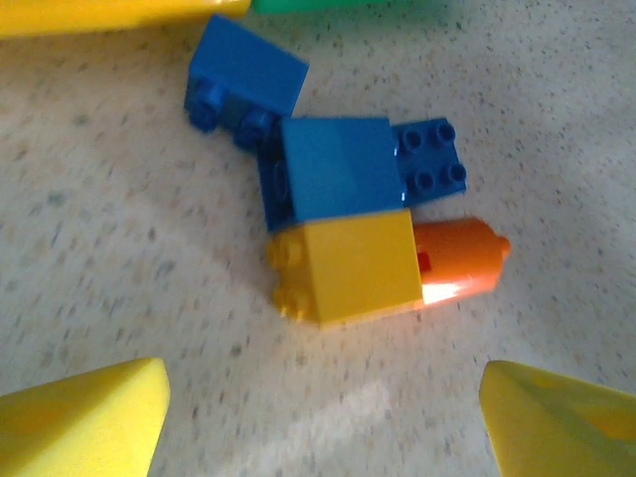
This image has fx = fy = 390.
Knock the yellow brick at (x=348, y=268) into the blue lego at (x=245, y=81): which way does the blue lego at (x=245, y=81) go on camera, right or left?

left

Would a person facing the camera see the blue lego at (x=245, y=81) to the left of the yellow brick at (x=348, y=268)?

no

